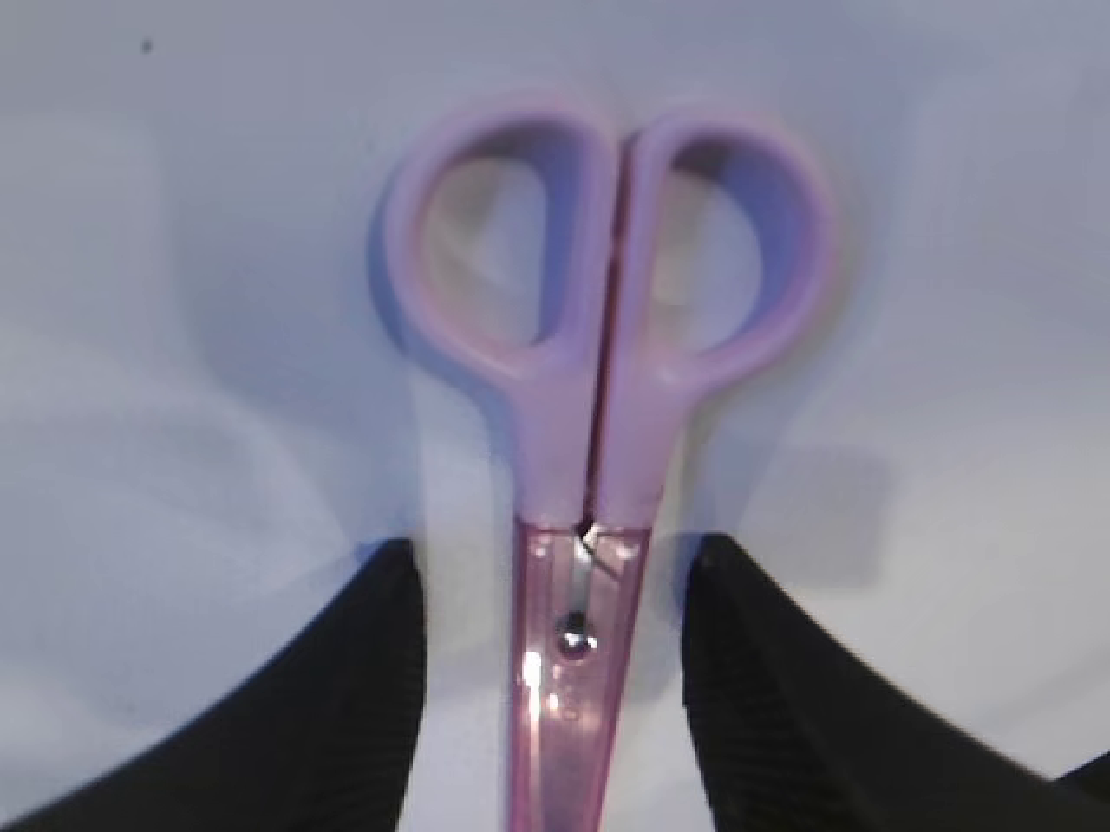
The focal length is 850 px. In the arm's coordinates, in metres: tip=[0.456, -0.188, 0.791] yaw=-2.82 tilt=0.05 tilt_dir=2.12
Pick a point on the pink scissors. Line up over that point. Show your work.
Pink scissors: pixel (590, 451)
Going straight down, the gripper lands at: (549, 561)
Error right in the image ≈ 0.005 m
Error up in the image ≈ 0.019 m
Image right, in the arm's axes = (cos(yaw), sin(yaw)) = (cos(-2.82), sin(-2.82)) = (-0.949, -0.316)
Image up, in the arm's axes = (-sin(yaw), cos(yaw)) = (0.316, -0.949)
Move = error right × image right + error up × image up = 0.005 × (-0.949, -0.316) + 0.019 × (0.316, -0.949) = (0.001, -0.020) m
Target = tip + move = (0.456, -0.188) + (0.001, -0.020) = (0.457, -0.208) m
Distance to move = √(0.001² + (-0.020)²) = 0.02002 m
Lined up to begin with (within 0.02 m)? 0.02002 ≥ 0.02, so no
